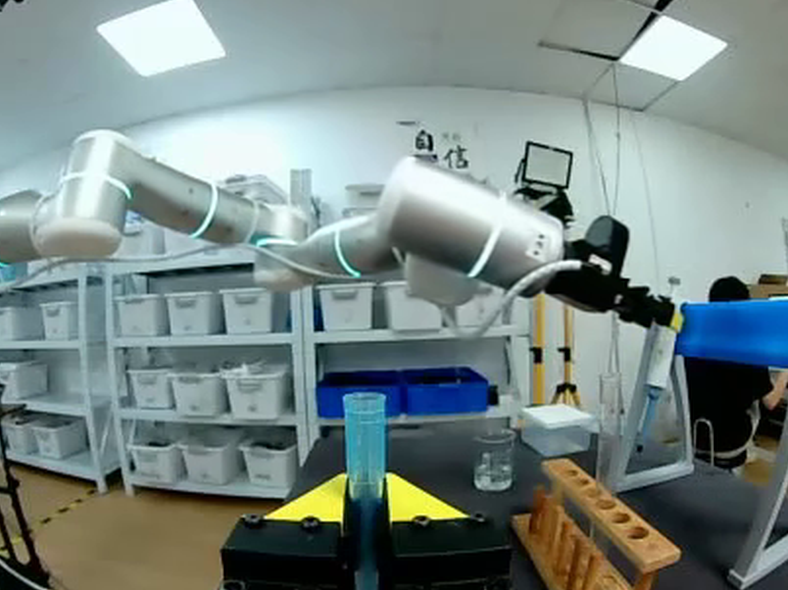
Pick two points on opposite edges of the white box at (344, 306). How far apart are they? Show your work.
Physical size ~ 24.6 cm
Edges: (322, 306), (371, 306)
Size in the image = 371 - 322 = 49 px
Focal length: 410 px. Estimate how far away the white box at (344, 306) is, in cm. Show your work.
Depth = focal length * physical size / size in the image = 410 * 24.6 / 49 = 205.8 cm
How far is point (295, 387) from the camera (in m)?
2.055
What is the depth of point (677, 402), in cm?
49.4
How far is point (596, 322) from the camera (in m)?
2.480
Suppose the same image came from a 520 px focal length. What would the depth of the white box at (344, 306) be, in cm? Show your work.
Depth = focal length * physical size / size in the image = 520 * 24.6 / 49 = 261.1 cm
